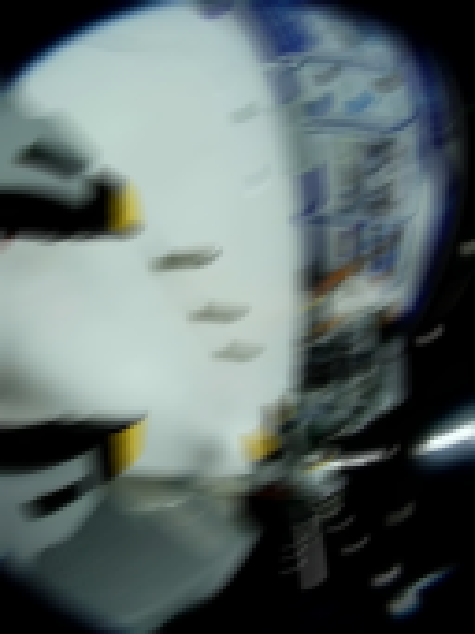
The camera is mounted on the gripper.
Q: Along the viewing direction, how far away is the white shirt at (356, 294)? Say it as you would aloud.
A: One thousand three hundred thirty-six millimetres.
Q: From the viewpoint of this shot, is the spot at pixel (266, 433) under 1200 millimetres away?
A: Yes.
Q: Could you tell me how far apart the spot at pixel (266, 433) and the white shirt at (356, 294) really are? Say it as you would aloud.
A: One thousand one hundred thirty-eight millimetres.
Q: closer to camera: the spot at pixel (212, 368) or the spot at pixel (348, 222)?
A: The spot at pixel (212, 368).
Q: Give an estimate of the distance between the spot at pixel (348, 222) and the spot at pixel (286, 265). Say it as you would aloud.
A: One thousand seven hundred ninety-one millimetres.
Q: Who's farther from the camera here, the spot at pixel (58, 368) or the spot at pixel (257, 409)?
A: The spot at pixel (257, 409).
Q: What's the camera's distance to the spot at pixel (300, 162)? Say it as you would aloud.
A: Eight hundred forty-eight millimetres.
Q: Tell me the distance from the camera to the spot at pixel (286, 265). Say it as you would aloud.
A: Seven hundred ninety-seven millimetres.
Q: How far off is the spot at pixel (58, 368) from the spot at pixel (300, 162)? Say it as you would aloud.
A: One thousand two hundred sixty millimetres.
